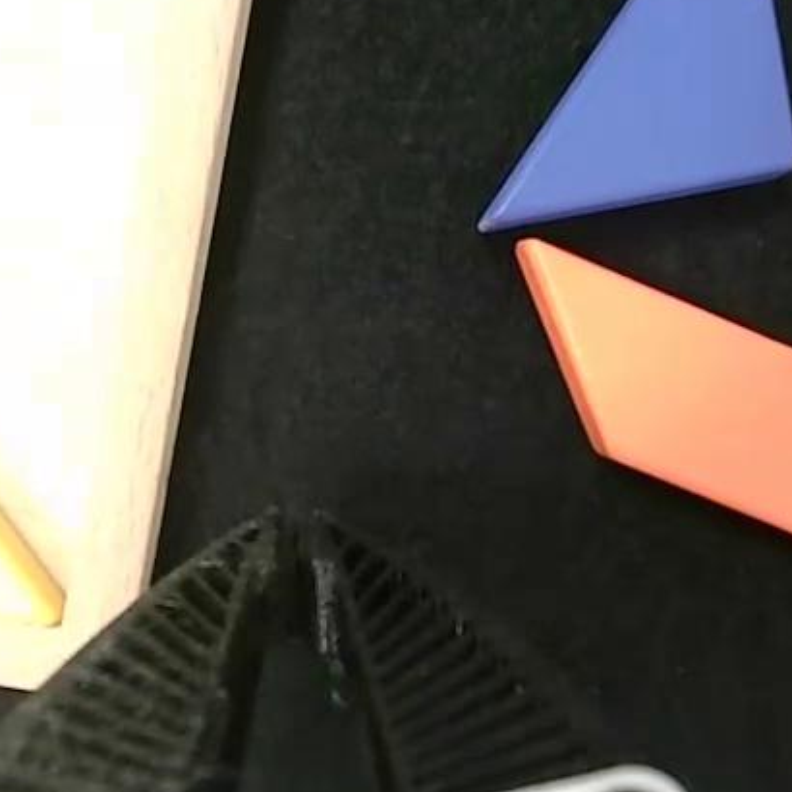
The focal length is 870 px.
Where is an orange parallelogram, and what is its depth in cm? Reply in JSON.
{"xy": [709, 406], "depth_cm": 13.4}
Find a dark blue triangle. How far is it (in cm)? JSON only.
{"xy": [669, 105], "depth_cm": 13.1}
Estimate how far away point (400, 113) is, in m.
0.138
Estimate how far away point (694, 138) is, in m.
0.132
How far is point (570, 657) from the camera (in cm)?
14.3
